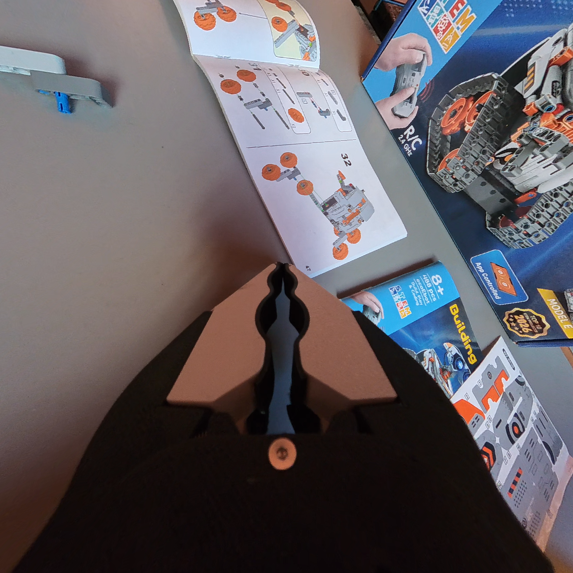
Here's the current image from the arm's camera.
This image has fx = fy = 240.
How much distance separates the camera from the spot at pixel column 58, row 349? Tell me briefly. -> Roughly 10.4 cm from the viewpoint.
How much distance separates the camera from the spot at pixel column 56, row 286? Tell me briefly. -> Roughly 10.9 cm from the viewpoint.
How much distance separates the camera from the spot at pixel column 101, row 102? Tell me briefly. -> Roughly 13.3 cm from the viewpoint.
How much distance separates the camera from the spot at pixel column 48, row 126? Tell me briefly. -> Roughly 12.6 cm from the viewpoint.
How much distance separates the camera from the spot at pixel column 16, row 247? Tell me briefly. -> Roughly 10.7 cm from the viewpoint.
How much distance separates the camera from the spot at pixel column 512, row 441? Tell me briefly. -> Roughly 19.6 cm from the viewpoint.
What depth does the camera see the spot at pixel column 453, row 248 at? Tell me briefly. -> Roughly 24.4 cm from the viewpoint.
